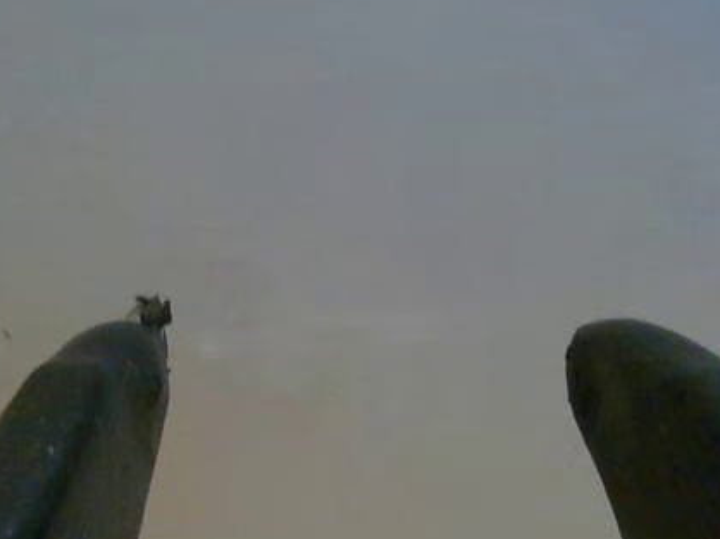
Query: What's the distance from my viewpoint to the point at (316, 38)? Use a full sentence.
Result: Measured from the camera, the point at (316, 38) is 19.0 centimeters away.
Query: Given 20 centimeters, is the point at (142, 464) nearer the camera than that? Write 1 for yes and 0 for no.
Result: 1
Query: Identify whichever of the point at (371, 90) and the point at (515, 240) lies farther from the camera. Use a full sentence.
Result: For the point at (371, 90) versus the point at (515, 240), the deeper object is the point at (515, 240).
